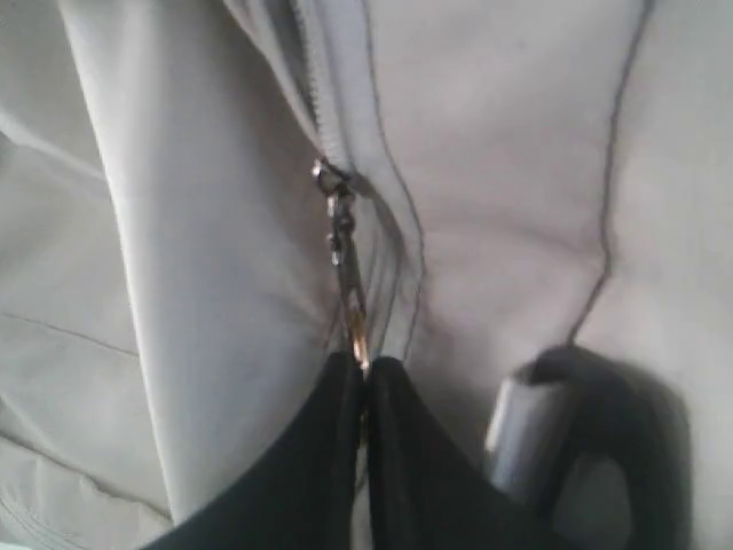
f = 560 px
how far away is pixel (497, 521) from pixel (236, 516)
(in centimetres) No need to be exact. ~3 centimetres
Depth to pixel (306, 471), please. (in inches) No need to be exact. ~3 inches
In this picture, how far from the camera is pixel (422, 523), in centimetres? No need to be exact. ~6 centimetres
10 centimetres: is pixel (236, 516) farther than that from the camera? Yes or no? No
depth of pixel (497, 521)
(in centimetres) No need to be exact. ~7 centimetres
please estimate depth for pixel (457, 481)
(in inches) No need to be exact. ~3 inches
